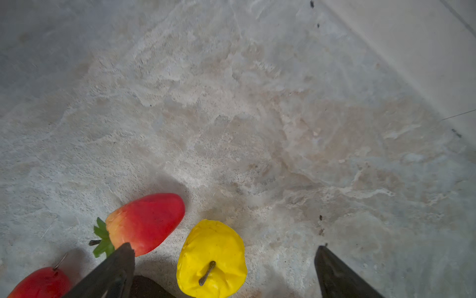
Claim one: the yellow fruit located at 214,242 sits left of the strawberry located at 142,222. Claim two: the yellow fruit located at 214,242 sits right of the strawberry located at 142,222. Which claim is true, the second claim or the first claim?

The second claim.

Sweeping your eyes across from the right edge, would the strawberry located at 142,222 be seen after or before the midpoint?

After.

